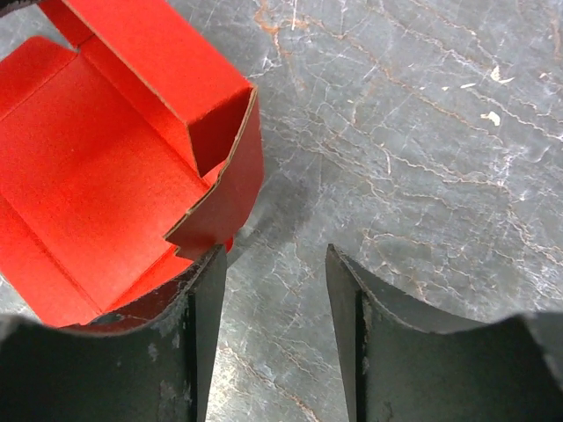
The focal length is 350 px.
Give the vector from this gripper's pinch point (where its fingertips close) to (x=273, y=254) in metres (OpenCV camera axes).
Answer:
(-0.001, 0.005, 0.033)

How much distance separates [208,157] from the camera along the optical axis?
11.3cm

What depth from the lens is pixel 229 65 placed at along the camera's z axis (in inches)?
3.94

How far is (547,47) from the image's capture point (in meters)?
0.192

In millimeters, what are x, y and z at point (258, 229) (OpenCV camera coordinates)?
(-12, 10, 183)

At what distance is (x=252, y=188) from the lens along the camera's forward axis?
15.0 cm

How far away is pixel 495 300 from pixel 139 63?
19.9 cm

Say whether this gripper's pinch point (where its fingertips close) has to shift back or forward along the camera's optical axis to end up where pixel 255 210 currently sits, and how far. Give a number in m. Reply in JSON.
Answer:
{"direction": "forward", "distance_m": 0.035}

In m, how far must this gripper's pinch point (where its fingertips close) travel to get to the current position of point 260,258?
0.035

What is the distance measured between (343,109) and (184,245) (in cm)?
11.5

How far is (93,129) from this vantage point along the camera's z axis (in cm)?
17.7

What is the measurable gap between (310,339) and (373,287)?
9.6cm

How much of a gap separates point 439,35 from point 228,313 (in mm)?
193

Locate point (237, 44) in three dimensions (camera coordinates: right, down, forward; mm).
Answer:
(-23, -93, 190)

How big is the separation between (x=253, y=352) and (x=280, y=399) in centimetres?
2.8

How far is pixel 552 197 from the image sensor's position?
186mm

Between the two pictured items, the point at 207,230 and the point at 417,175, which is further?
the point at 417,175

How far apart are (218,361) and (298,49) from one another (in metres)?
0.174

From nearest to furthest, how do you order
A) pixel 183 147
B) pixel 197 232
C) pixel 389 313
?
pixel 389 313 < pixel 197 232 < pixel 183 147

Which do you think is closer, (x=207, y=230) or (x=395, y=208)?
(x=207, y=230)

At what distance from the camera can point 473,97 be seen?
7.46 inches

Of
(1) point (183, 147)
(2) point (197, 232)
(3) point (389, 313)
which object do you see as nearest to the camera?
(3) point (389, 313)

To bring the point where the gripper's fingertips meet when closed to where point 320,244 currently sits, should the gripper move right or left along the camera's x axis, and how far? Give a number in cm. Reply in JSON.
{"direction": "right", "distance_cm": 2.4}

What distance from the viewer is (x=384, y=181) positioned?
0.186 m

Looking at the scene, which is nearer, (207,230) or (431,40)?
(207,230)

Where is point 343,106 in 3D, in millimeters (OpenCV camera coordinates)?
(35, -57, 188)

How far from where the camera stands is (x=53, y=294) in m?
0.164
